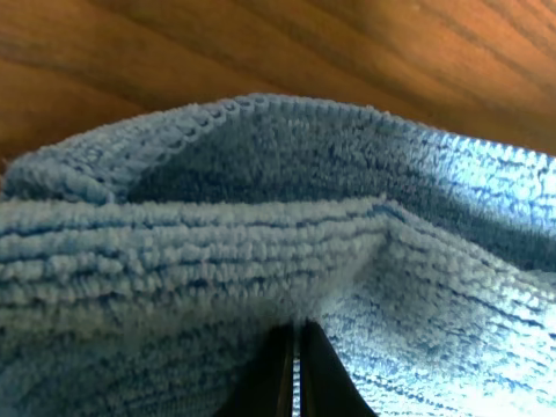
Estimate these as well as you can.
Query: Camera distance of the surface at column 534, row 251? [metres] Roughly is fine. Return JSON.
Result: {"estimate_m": 0.14}
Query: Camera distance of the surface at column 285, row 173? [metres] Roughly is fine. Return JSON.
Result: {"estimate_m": 0.10}
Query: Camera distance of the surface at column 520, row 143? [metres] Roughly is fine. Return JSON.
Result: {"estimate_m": 0.14}
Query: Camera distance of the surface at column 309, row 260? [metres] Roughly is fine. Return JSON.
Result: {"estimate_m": 0.09}
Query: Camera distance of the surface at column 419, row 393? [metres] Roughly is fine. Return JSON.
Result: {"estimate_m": 0.12}
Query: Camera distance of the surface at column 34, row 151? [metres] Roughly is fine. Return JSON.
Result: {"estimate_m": 0.07}
